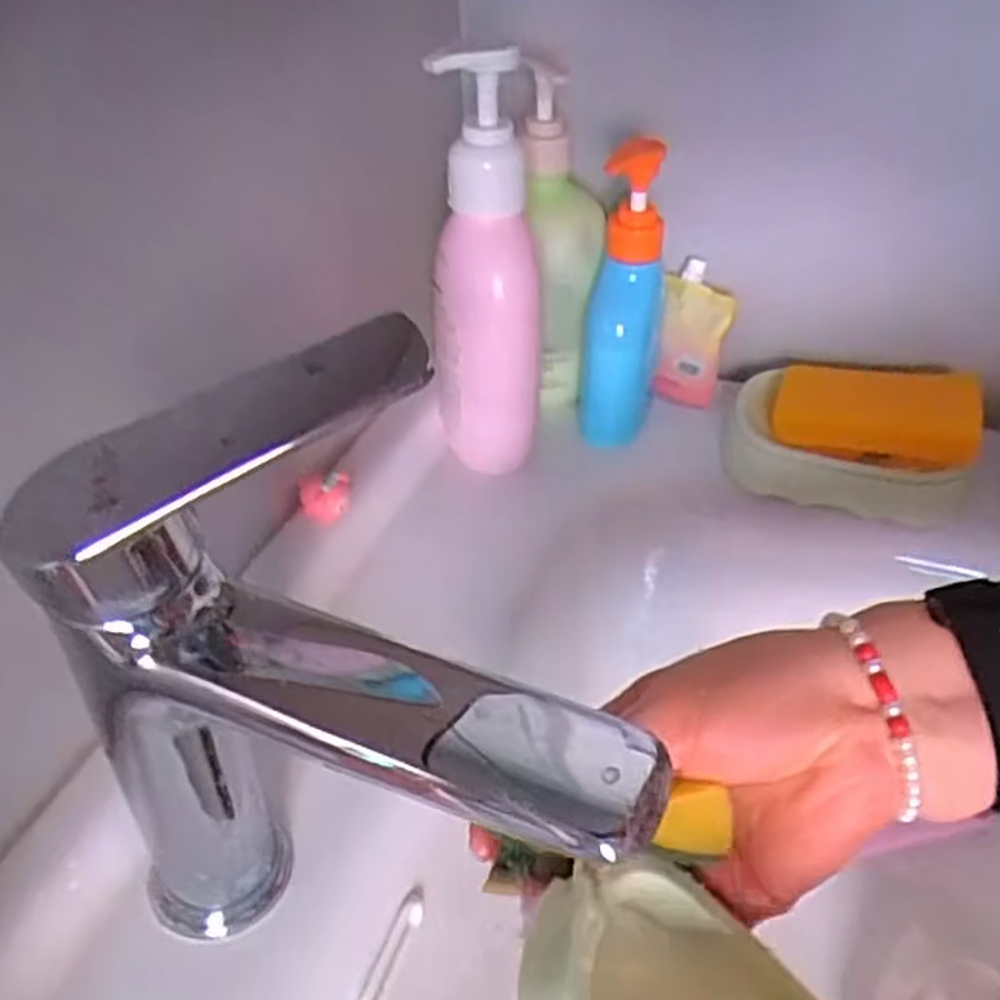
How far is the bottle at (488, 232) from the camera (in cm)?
46.9
